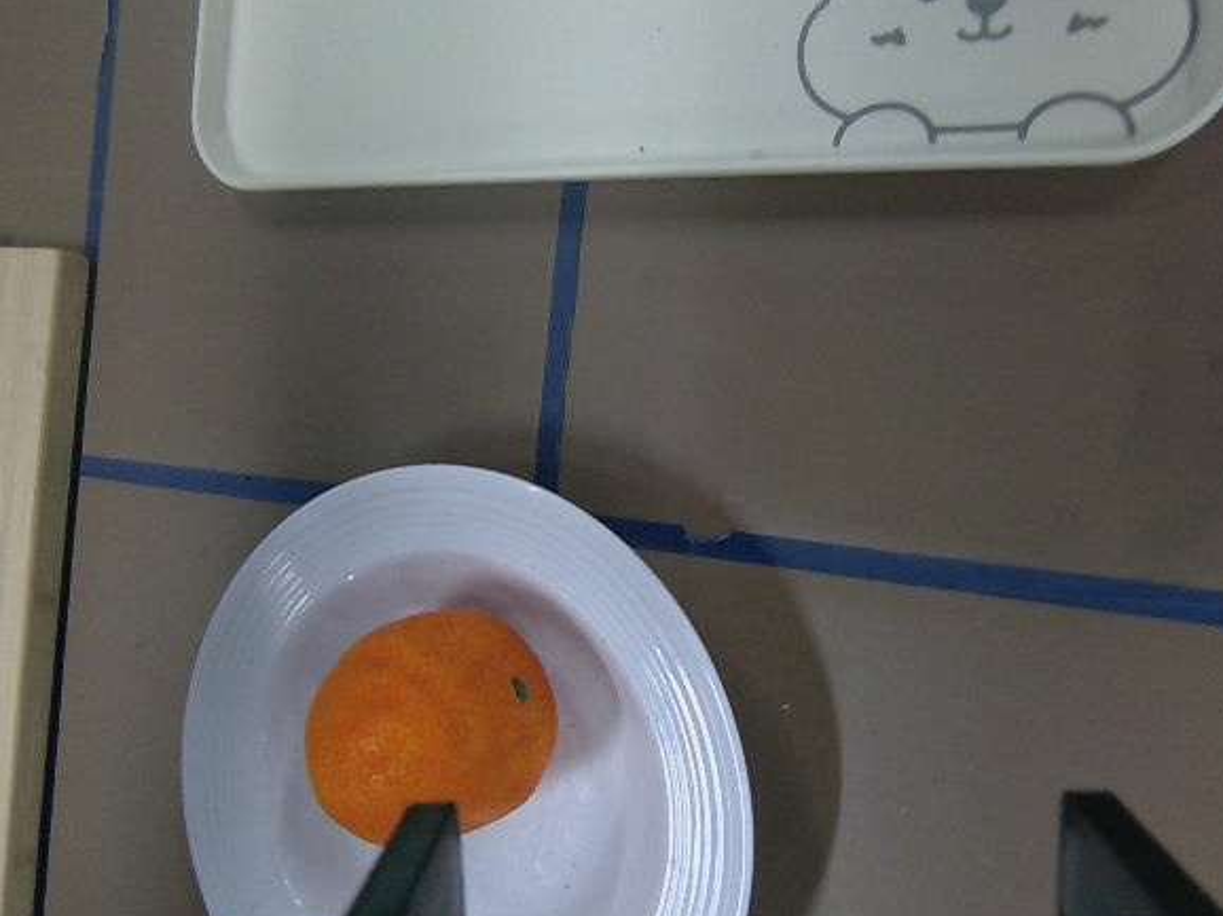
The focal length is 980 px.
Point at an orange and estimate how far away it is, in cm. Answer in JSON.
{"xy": [434, 709], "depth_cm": 28.7}
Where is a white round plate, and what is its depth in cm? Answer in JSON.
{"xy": [618, 868], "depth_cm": 32.4}
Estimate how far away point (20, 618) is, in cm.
43.5
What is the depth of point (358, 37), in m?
0.380
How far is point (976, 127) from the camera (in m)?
0.295
